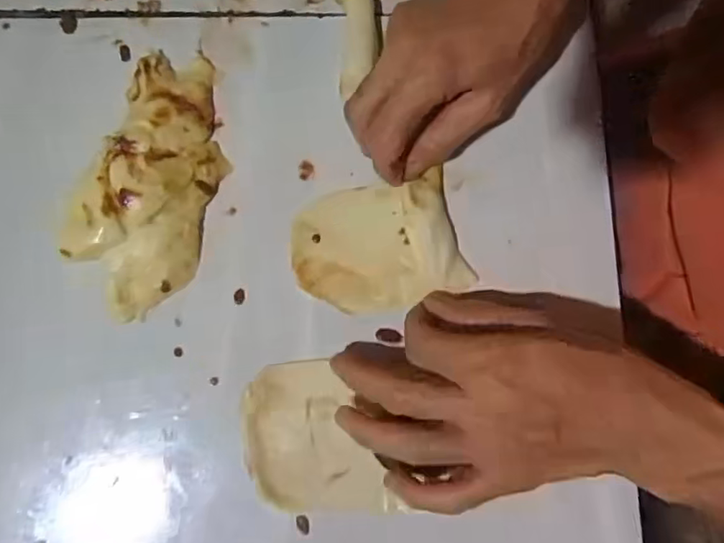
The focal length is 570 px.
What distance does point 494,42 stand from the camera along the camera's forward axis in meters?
0.29

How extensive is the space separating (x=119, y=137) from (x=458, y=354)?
228mm

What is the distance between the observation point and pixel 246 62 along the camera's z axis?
1.181 ft

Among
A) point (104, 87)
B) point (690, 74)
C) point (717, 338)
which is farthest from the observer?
point (104, 87)

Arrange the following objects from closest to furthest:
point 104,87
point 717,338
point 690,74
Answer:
point 690,74, point 717,338, point 104,87

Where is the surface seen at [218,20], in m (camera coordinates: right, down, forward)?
(-0.095, -0.165, 0.362)

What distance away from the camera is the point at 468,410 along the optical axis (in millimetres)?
271

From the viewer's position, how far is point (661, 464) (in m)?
0.27

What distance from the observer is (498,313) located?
30.8 centimetres

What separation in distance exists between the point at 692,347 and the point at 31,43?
455mm

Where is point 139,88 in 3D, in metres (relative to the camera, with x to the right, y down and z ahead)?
(-0.139, -0.114, 0.342)

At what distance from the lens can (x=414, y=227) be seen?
1.132 feet

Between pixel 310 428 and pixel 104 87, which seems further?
pixel 104 87

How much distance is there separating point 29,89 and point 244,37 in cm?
14.7

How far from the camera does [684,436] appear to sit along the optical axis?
0.868 ft

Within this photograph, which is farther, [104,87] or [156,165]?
[104,87]

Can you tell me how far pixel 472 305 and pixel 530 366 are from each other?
0.186ft

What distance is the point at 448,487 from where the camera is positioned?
0.938 feet

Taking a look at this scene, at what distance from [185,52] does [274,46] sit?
0.192 ft

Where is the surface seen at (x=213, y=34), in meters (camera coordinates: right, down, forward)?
(-0.098, -0.155, 0.361)

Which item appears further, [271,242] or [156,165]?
[271,242]

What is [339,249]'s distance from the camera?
0.34 m

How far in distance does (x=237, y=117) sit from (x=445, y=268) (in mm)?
161
